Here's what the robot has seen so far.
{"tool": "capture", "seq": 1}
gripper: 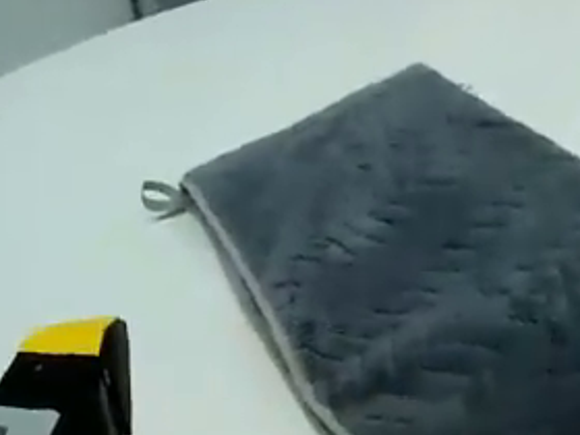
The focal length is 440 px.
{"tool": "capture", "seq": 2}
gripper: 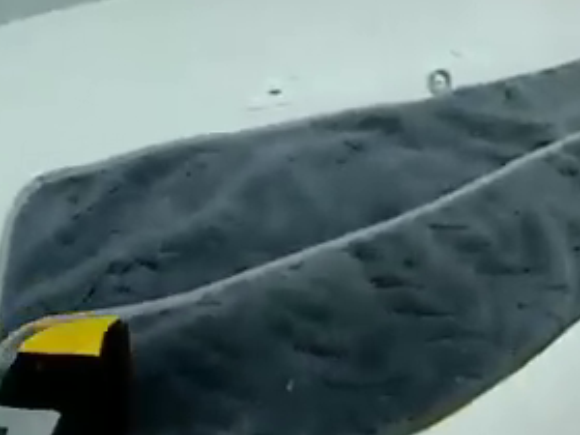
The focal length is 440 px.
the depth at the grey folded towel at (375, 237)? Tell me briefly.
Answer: 0.227 m from the camera.
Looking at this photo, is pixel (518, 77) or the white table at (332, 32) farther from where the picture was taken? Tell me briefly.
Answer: The white table at (332, 32).
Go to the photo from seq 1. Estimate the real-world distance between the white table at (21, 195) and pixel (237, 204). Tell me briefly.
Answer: Looks like 0.246 m.
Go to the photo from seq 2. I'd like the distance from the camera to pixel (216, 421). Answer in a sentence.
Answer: The depth is 0.155 m.
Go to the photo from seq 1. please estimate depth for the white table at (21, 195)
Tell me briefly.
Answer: 0.371 m from the camera.
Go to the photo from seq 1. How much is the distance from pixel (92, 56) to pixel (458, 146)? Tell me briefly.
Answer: Approximately 0.593 m.
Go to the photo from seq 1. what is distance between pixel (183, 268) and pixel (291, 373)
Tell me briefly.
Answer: Just about 0.105 m.
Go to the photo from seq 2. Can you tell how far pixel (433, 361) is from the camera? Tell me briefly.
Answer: Close to 0.168 m.
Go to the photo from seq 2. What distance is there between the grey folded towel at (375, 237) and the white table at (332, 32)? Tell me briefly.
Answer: About 0.371 m.
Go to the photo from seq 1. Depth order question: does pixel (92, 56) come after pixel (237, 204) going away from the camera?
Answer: Yes.
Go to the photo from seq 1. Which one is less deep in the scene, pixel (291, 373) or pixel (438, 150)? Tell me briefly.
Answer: Going with pixel (291, 373).
